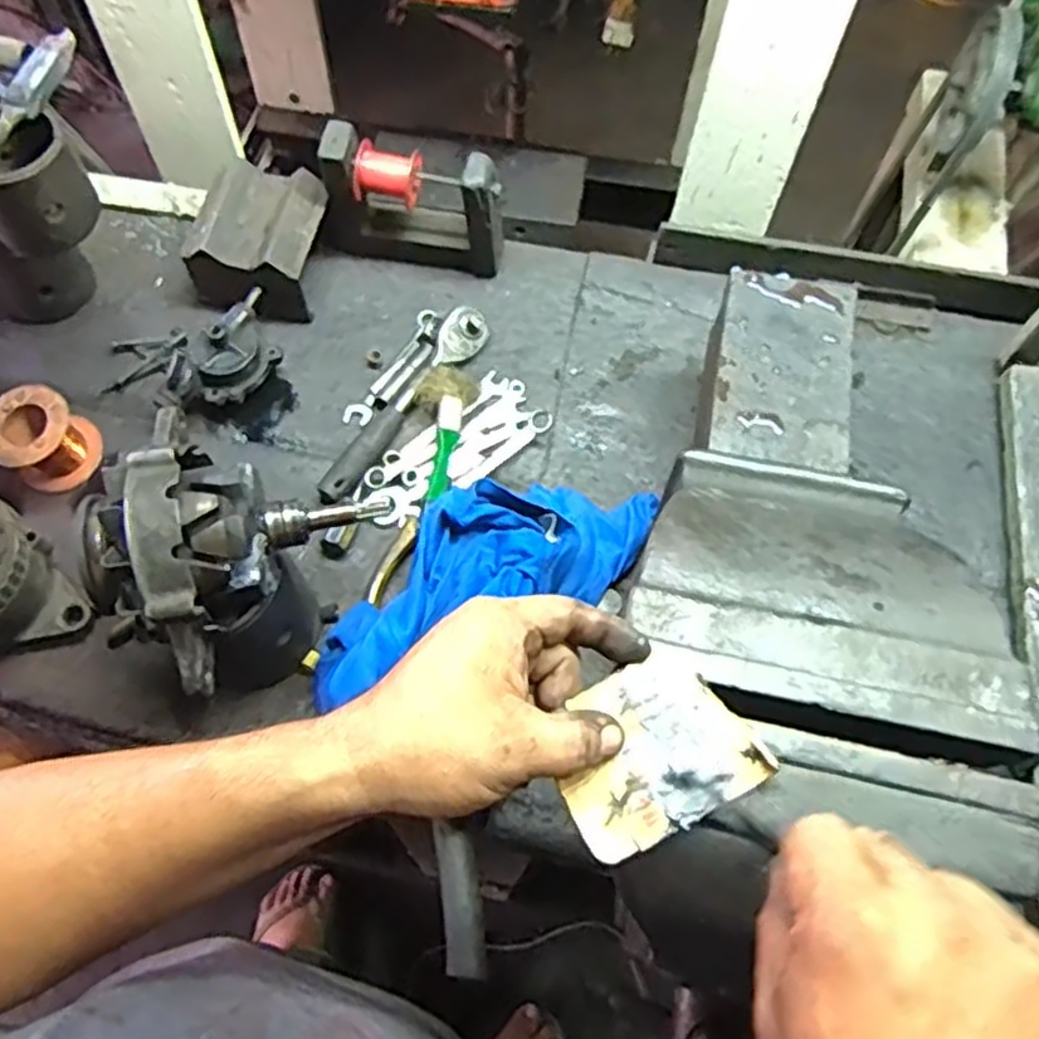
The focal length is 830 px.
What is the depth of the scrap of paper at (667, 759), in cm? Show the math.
Opposite edges: (575, 827), (750, 728)
Actual size across the view: about 9.5 cm
Size in the image = sqrt((750 - 575)^2 + (827 - 728)^2) = 201 px
Distance from the camera = focal length * actual size / size in the image = 830 * 9.5 / 201 = 39.2 cm
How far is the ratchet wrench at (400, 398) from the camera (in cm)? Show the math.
Opposite edges: (478, 312), (317, 490)
Actual size across the view: about 23.0 cm
Size in the image = sqrt((478 - 317)^2 + (490 - 312)^2) = 240 px
Distance from the camera = focal length * actual size / size in the image = 830 * 23.0 / 240 = 79.5 cm
